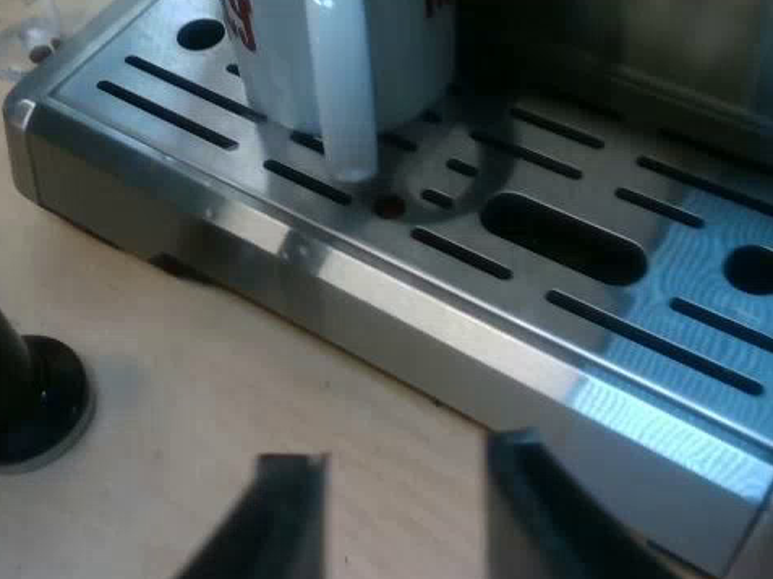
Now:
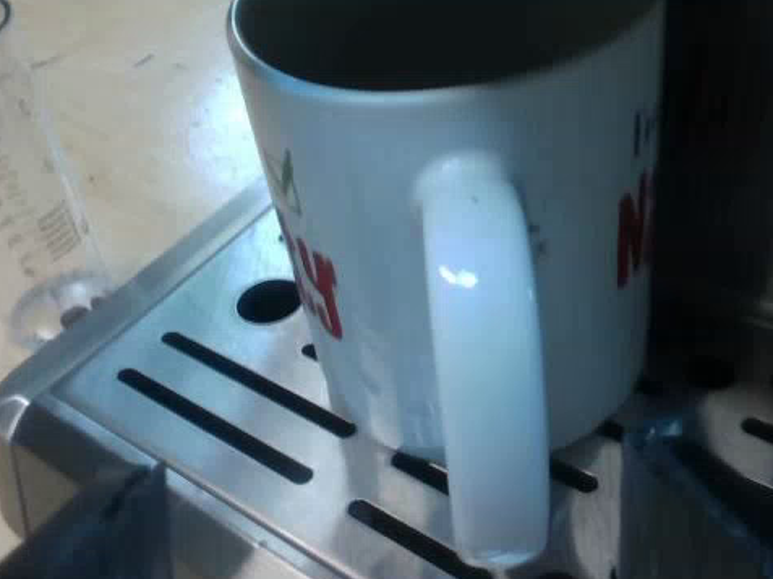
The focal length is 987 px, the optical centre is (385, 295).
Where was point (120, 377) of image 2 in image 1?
[99, 86]
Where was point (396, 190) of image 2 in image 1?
out of view
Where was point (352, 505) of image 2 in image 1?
[266, 162]
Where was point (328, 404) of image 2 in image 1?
[247, 103]
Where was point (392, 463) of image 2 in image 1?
[291, 138]
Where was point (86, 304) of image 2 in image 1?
[47, 44]
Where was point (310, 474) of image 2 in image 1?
[236, 145]
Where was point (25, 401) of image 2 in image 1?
[32, 103]
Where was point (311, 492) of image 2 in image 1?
[239, 155]
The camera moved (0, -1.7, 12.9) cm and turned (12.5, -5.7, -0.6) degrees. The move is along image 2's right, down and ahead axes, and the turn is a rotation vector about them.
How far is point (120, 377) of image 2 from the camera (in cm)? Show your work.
Match in image 1: (99, 86)
Lens distortion: small
Corrected for the turn = (99, 86) rotated by (-12.5, 5.7, 0.6) degrees = (209, 304)
Shift in x = 209 − 120 = 89 px
Pixels from centre = 209 − 385 = -176 px
Depth = (focal length × move right − pixels from centre × move ahead) / shift = (987 × 0 − (-176) × 12.9) / 89 = (0 − (-2270.4)) / 89 = 2270.4 / 89 = 25.5 cm
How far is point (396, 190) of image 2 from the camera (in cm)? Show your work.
Match in image 1: out of view, so can't triangulate
Depth ≈ 16.7 cm
